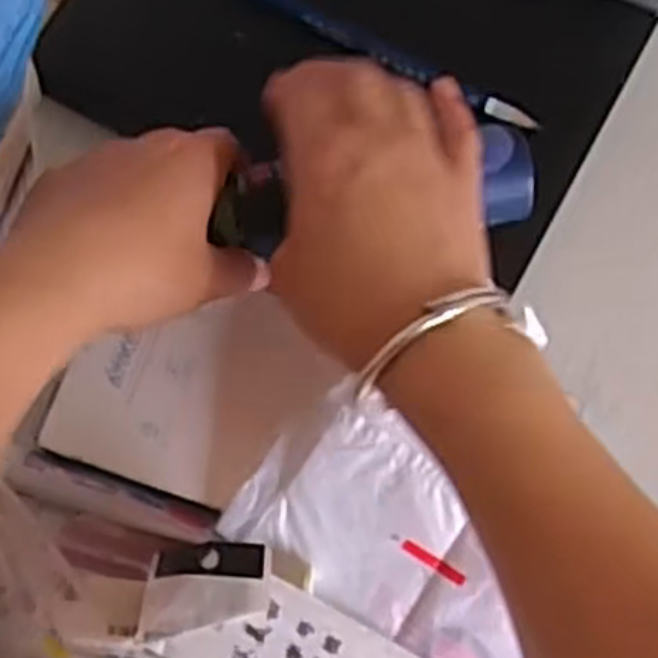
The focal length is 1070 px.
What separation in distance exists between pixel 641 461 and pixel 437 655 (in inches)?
5.06

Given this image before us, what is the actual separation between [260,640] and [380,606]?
5.6 centimetres

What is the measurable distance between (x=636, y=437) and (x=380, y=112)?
19.3 cm

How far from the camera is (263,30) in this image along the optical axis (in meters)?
0.518

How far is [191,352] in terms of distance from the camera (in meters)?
0.469

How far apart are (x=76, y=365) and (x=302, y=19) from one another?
19.5cm

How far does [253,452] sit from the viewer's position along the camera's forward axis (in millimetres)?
452

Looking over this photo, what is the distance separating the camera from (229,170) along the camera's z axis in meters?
0.414

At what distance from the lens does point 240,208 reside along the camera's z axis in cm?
42.8

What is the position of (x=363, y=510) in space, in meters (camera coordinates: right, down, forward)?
(0.014, 0.076, 0.441)

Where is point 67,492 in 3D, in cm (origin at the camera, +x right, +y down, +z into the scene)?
(-11.2, 7.0, 45.1)

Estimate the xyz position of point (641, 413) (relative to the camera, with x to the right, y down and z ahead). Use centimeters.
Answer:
(14.2, 3.9, 49.1)

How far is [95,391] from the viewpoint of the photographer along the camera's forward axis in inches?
18.24

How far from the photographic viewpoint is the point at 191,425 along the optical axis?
1.508 feet

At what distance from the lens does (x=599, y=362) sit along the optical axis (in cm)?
49.5

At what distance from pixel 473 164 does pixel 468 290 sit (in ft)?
0.258

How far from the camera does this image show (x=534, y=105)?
1.675 feet

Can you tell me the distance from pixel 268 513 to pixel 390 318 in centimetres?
12.9
